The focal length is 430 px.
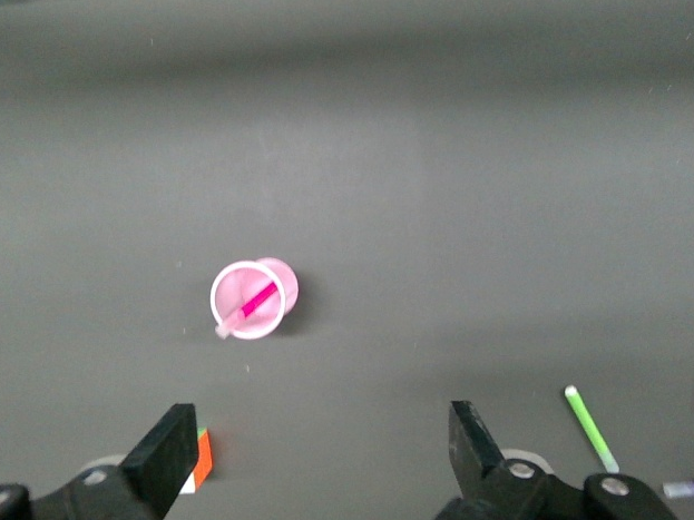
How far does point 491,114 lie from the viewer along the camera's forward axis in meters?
0.556

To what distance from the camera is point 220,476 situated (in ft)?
2.073

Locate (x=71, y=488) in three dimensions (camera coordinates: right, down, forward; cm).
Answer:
(-6.6, 5.5, 10.2)

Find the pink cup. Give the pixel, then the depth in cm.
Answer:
(216, 300), 51.1 cm

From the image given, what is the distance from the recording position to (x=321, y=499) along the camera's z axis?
62.1 cm

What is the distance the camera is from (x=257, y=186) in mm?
591

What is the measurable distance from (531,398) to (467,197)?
288 millimetres

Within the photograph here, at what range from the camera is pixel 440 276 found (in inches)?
22.81

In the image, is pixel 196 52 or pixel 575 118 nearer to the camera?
pixel 575 118

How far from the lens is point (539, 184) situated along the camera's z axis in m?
0.558

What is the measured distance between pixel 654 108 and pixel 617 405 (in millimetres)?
391

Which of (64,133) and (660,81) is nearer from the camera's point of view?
(660,81)

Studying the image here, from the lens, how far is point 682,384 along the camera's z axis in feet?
1.845

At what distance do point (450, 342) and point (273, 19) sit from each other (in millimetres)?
490

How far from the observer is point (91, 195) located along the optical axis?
2.009 feet

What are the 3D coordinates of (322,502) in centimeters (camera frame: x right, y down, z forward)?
(-3.5, 35.5, 62.1)

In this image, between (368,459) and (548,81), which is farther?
(368,459)

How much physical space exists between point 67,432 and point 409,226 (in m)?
0.594
